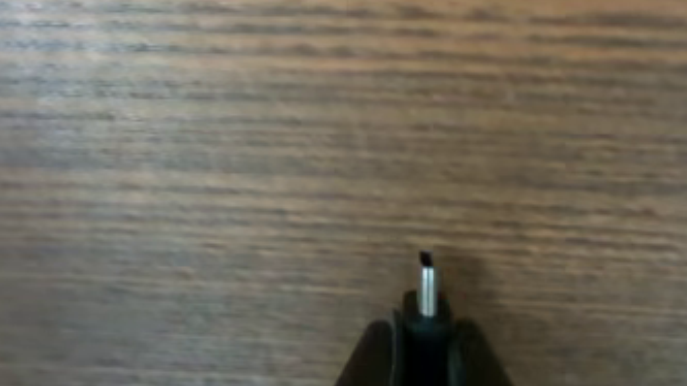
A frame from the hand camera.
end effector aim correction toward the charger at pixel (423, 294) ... 0.0 in left; 0.3 in up.
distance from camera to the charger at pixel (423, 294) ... 3.7 in.
